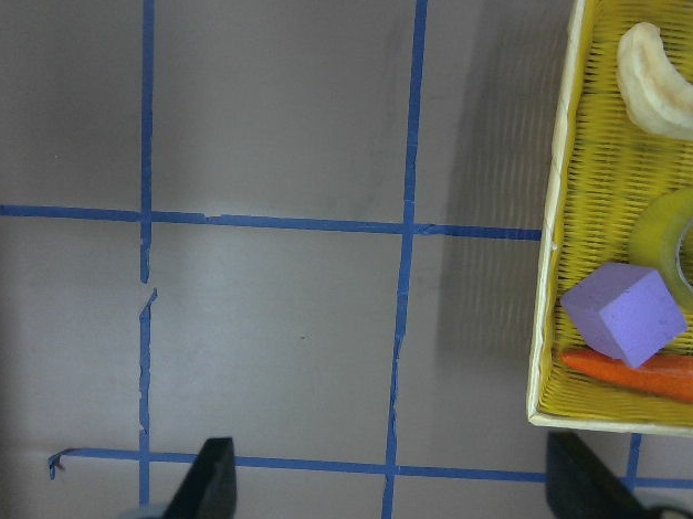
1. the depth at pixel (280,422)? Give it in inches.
19.6 in
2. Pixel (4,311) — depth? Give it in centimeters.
49.3 cm
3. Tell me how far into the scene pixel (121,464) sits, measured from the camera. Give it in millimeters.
508 mm
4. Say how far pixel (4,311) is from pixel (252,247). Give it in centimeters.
24.9 cm
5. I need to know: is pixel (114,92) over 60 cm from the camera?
no
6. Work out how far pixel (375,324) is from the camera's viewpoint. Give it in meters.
0.485 m
